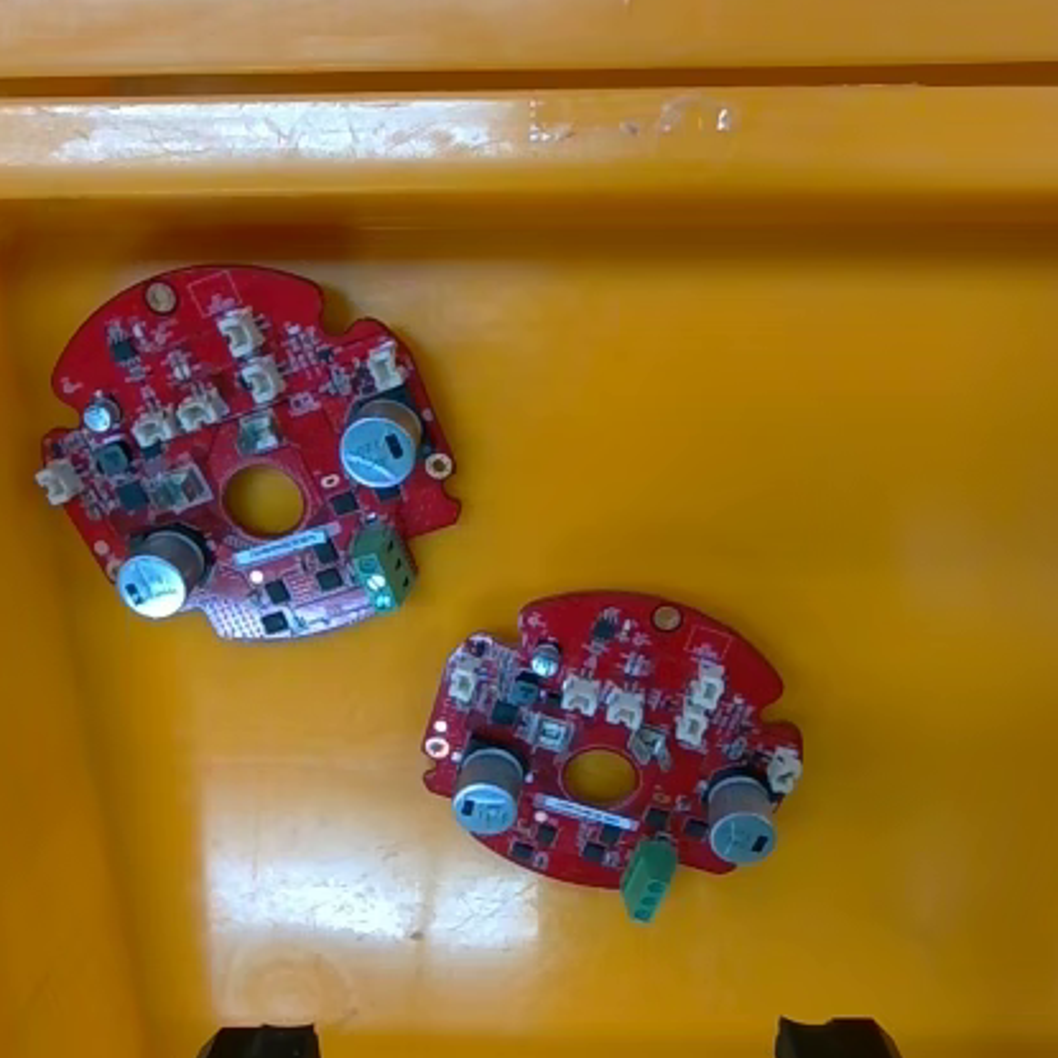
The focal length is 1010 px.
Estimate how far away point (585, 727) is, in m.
0.247
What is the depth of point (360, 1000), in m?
0.294
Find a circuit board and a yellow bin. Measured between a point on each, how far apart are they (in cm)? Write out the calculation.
Circuit board: at (164, 393), depth ≈ 22.2 cm
Yellow bin: at (845, 240), depth ≈ 21.9 cm
Offset in the image plane ≈ 15.4 cm
Depth offset = 22.2 - 21.9 = 0.3 cm
Distance = sqrt(offset in the image plane^2 + depth offset^2) = sqrt(15.4^2 + 0.3^2) = 15.4 cm
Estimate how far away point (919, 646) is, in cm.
25.1
